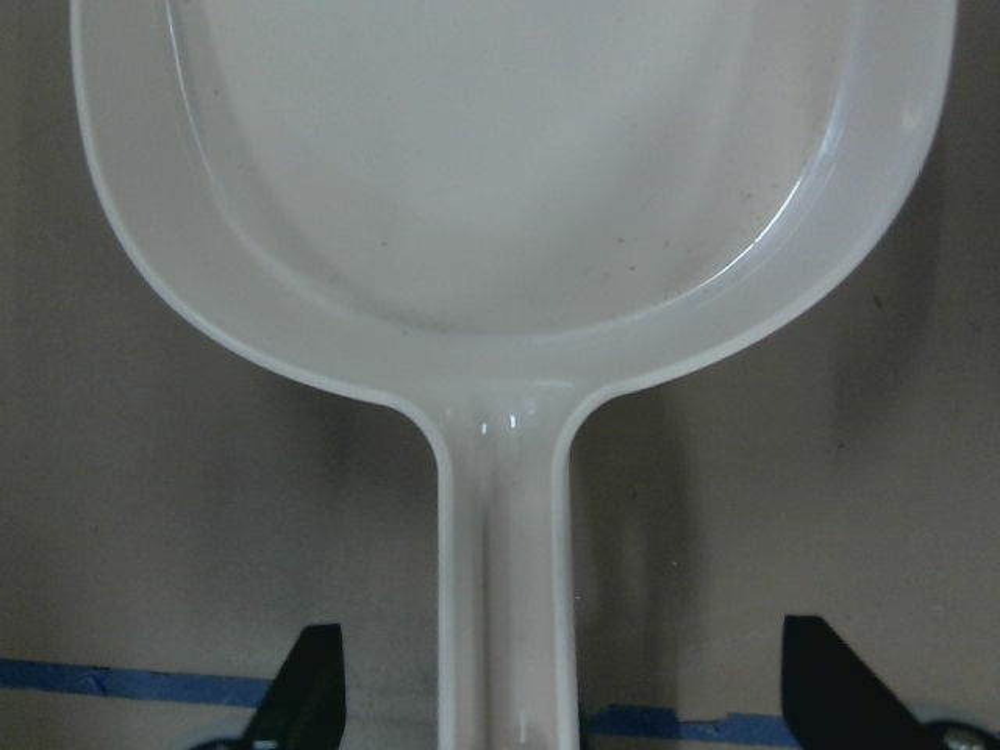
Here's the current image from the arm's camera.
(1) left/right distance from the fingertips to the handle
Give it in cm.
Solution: 1.0 centimetres left
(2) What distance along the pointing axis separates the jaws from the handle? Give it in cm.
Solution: about 3.9 centimetres
